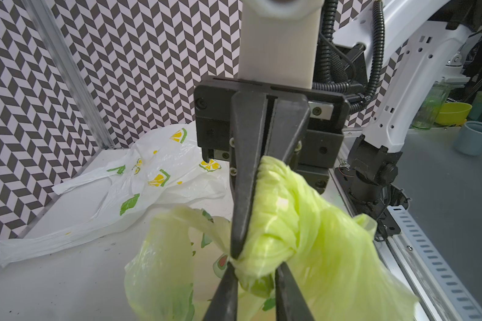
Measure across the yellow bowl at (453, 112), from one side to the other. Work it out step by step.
Real size ≈ 6.8 cm
Edges: (453, 102), (453, 124)
Size in the image = 124 - 102 = 22 px
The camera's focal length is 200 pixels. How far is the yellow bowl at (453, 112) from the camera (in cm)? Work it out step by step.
Distance = focal length * real size / size in the image = 200 * 6.8 / 22 = 61.8 cm
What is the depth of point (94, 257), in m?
0.388
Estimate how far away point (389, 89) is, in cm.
35.6
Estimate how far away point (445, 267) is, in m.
0.346
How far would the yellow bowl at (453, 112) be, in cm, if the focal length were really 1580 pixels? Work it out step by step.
Distance = focal length * real size / size in the image = 1580 * 6.8 / 22 = 488.4 cm
